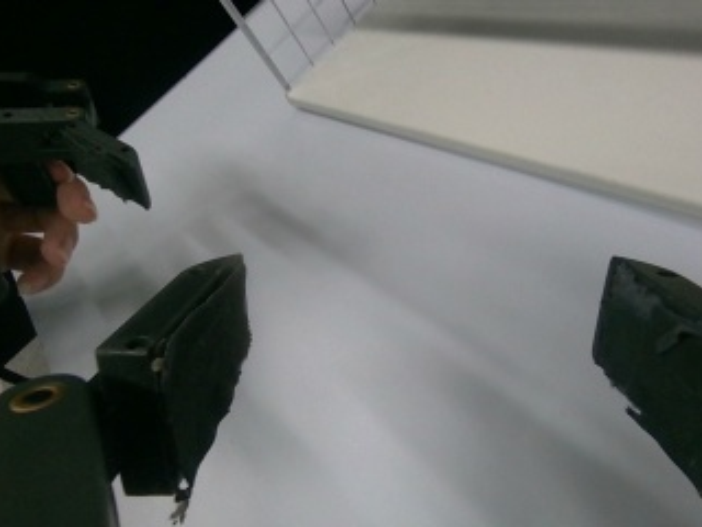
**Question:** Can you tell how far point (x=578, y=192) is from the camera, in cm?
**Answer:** 20.7

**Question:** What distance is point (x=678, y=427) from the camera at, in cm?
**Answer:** 7.2

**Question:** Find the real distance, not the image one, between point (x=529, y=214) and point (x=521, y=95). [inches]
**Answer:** 2.7

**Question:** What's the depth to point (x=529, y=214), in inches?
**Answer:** 8.4

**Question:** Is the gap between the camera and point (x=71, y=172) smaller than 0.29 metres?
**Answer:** yep

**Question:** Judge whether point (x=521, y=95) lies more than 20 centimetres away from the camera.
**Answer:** yep

